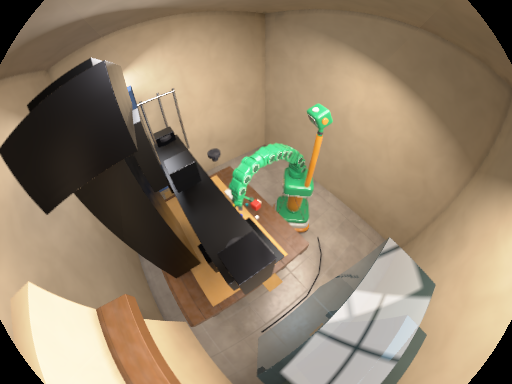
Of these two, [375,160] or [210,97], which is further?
[210,97]

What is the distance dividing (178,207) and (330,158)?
209.8cm

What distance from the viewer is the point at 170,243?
2.733ft

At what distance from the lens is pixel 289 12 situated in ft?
4.475

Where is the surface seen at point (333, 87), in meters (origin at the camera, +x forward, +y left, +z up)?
(1.685, -0.945, 1.274)

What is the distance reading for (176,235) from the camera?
0.829 m

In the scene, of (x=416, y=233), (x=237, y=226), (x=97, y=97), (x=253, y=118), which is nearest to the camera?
(x=97, y=97)

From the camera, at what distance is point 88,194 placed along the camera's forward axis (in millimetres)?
397

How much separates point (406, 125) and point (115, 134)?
7.020 ft

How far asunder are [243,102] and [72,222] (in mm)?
2799

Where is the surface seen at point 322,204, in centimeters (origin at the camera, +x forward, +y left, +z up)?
(250.2, -101.9, -19.2)

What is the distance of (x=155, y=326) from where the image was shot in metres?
0.523

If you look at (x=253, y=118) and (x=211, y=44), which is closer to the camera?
(x=211, y=44)

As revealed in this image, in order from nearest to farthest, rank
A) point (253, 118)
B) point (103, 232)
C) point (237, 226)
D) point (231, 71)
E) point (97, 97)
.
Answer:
point (97, 97)
point (237, 226)
point (103, 232)
point (231, 71)
point (253, 118)

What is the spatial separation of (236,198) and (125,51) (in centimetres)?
209.7

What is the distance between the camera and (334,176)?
2.426 meters

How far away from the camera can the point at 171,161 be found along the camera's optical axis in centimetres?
82.7

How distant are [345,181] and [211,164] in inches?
88.94

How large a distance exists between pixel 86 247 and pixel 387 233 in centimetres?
350.3

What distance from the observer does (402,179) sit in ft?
4.886

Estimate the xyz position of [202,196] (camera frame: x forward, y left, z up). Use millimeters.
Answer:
(848, 272, -23)

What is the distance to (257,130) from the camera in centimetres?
318.6

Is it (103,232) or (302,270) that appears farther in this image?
(302,270)
